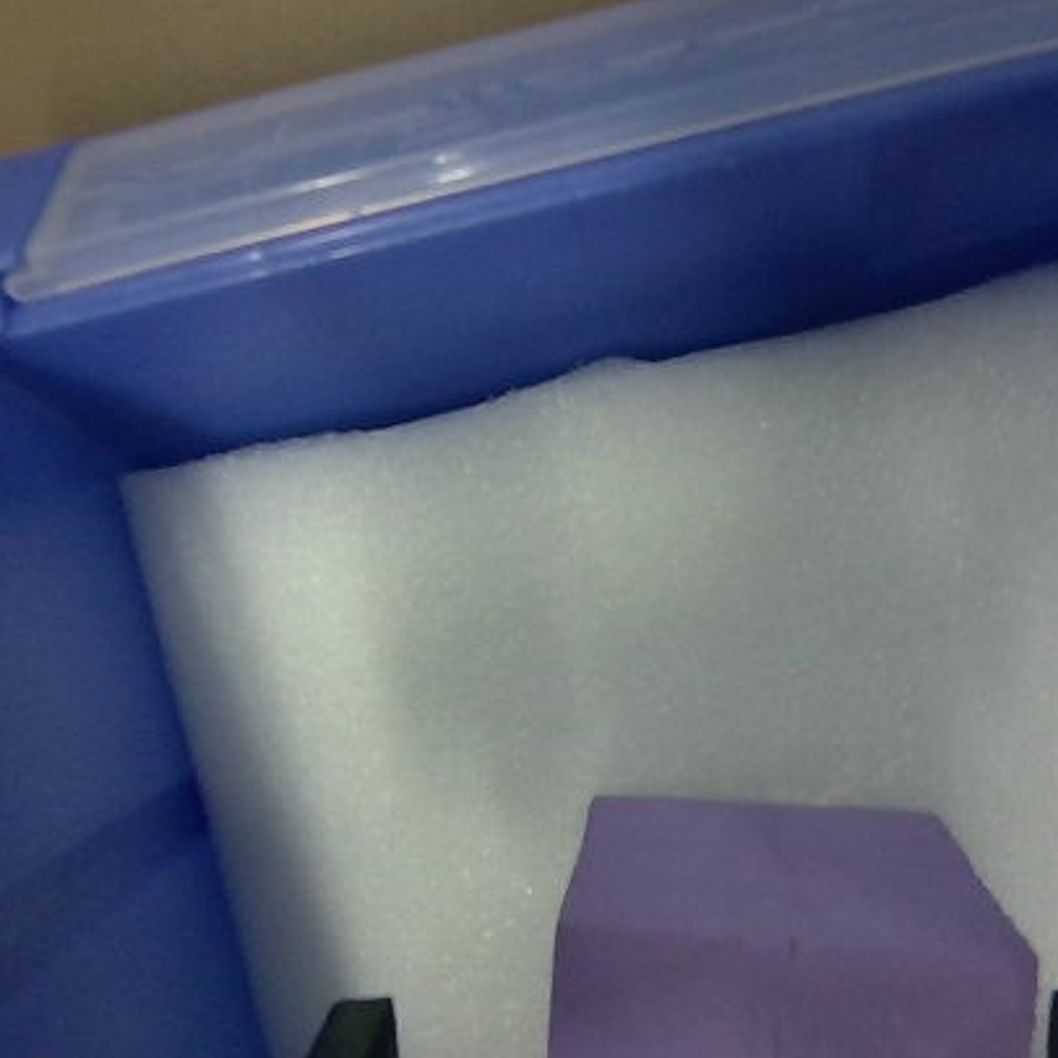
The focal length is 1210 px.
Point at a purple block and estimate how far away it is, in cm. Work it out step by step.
Location: (798, 1020)
Edge pixels: (553, 1012), (1033, 1019)
Apparent span = sqrt((1033 - 553)**2 + (1019 - 1012)**2) = 480 px
Real span ~ 5.8 cm
Depth = focal length * real span / apparent span = 1210 * 5.8 / 480 = 14.6 cm
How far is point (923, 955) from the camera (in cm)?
14.6
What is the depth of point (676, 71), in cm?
16.7
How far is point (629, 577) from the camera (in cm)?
20.4
